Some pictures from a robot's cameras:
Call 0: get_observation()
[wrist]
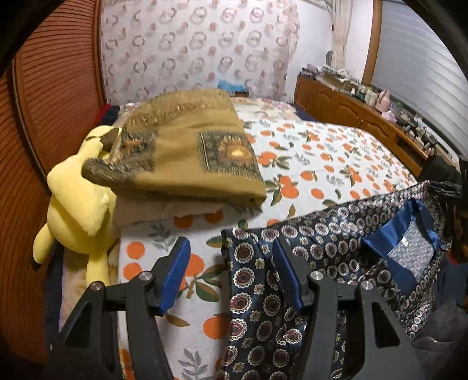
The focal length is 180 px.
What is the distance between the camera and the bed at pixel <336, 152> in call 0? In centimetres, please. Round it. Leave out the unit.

33

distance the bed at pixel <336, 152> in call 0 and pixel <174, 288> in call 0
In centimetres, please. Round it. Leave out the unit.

38

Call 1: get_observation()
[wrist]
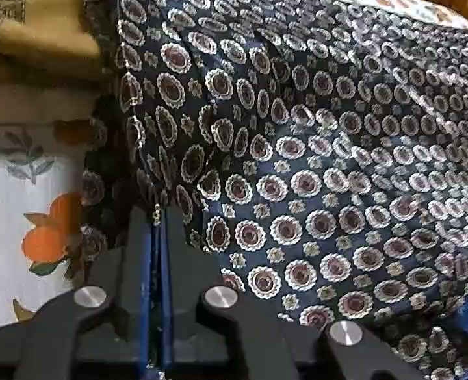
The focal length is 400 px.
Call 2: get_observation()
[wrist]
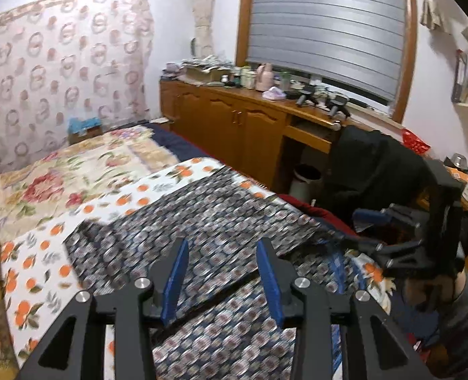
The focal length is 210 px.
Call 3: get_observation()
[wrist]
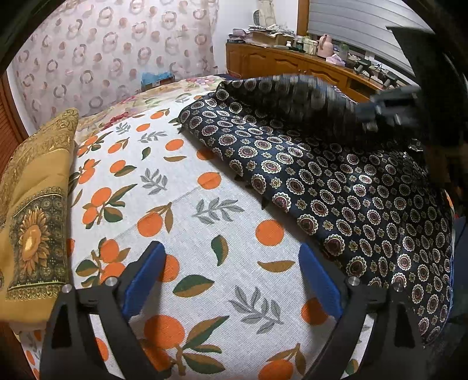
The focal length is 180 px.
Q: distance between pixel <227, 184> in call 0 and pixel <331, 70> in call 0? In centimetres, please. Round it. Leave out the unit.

202

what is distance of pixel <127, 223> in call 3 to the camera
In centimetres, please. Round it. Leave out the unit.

13

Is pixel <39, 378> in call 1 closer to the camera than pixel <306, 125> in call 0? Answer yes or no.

yes

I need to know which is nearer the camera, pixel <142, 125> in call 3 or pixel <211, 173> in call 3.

pixel <211, 173> in call 3

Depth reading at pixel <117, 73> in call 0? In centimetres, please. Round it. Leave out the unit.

133

